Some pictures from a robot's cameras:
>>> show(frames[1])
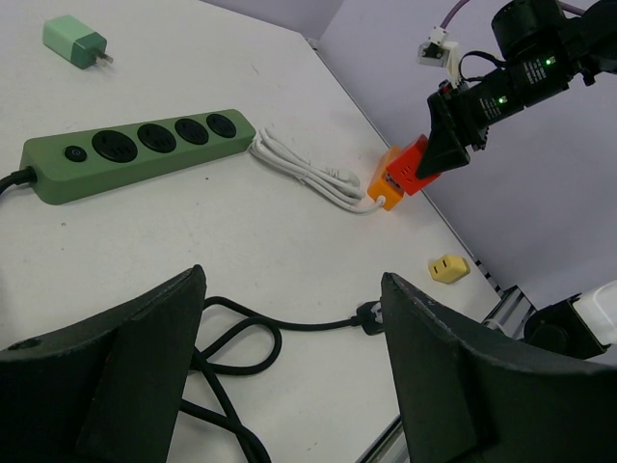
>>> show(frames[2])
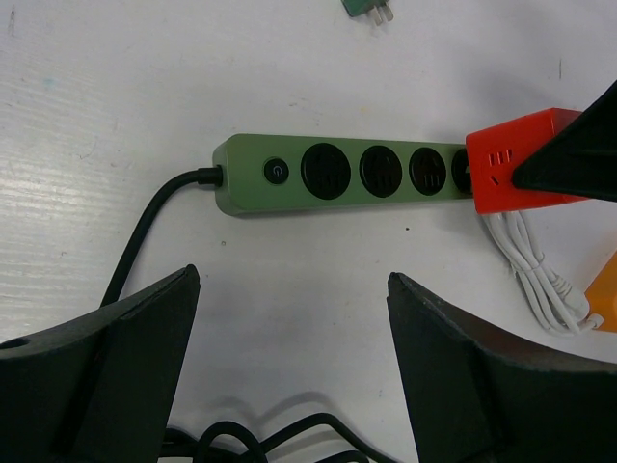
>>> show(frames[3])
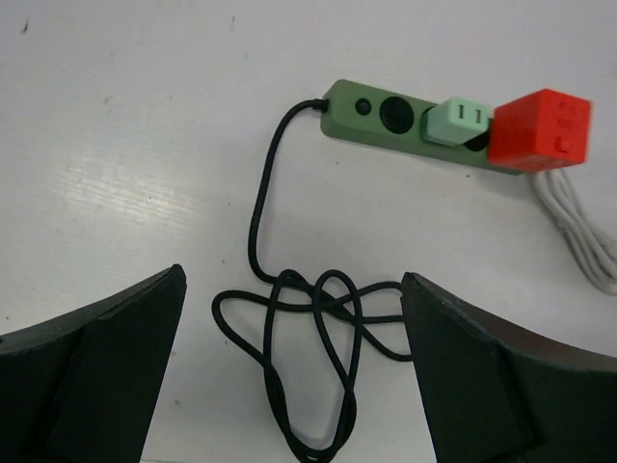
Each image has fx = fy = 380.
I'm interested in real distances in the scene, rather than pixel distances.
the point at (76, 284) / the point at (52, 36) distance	20 cm.
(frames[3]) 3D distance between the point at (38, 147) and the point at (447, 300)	32 cm.
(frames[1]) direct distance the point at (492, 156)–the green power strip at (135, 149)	63 cm.
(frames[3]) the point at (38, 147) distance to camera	29 cm.
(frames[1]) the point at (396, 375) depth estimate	12 cm.
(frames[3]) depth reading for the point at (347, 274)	36 cm.
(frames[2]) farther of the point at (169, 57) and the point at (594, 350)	The point at (594, 350).
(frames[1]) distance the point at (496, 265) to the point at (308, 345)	54 cm.
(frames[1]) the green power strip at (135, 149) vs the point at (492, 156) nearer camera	The green power strip at (135, 149).
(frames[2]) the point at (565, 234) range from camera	42 cm.
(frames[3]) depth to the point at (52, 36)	30 cm.
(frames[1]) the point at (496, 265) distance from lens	75 cm.
